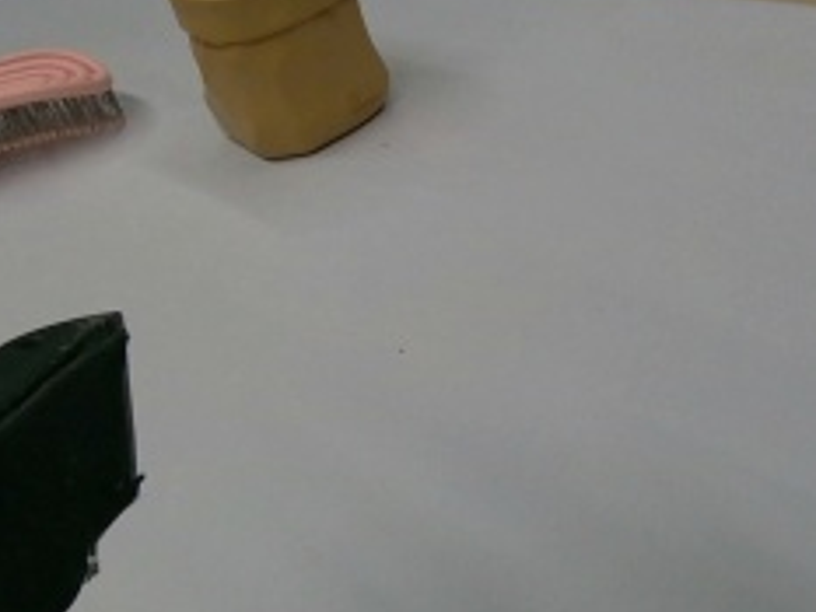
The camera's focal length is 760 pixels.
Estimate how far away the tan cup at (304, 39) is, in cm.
33.2
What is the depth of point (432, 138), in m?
0.340
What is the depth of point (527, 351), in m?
0.235
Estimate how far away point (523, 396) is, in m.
0.222
